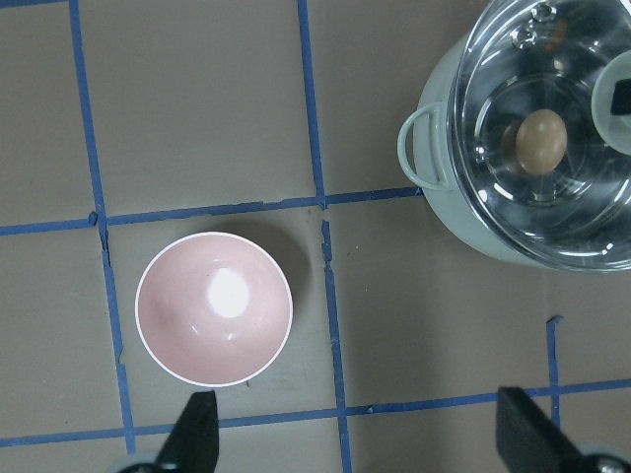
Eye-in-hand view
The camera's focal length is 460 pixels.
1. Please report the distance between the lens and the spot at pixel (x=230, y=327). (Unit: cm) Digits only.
49.1
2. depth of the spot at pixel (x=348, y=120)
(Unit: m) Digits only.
0.486
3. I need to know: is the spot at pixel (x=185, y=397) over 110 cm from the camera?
No.
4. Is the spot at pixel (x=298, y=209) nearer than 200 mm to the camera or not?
No.
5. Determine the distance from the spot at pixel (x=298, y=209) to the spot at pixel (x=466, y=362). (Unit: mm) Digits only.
251
